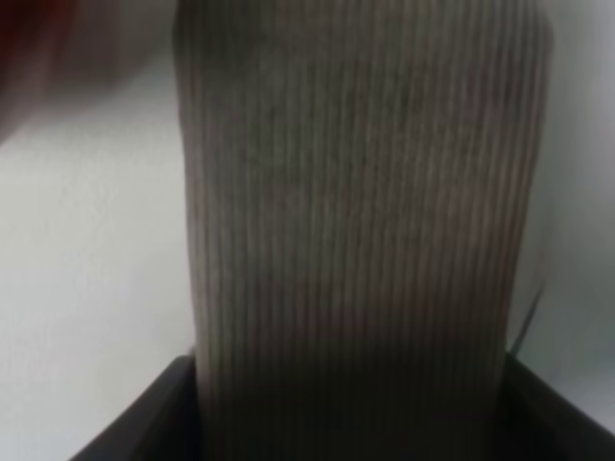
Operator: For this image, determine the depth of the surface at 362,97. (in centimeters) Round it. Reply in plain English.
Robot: Looking through the camera, the surface at 362,97 is about 9 centimeters away.
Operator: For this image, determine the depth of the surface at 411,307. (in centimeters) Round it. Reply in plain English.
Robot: Looking through the camera, the surface at 411,307 is about 10 centimeters away.
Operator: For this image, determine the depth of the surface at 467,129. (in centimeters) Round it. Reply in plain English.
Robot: Looking through the camera, the surface at 467,129 is about 9 centimeters away.
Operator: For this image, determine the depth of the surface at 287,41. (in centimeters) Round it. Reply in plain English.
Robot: Looking through the camera, the surface at 287,41 is about 9 centimeters away.
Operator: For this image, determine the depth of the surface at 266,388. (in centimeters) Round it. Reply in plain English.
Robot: Looking through the camera, the surface at 266,388 is about 10 centimeters away.
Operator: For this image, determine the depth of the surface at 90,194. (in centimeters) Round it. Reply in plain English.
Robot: Looking through the camera, the surface at 90,194 is about 10 centimeters away.
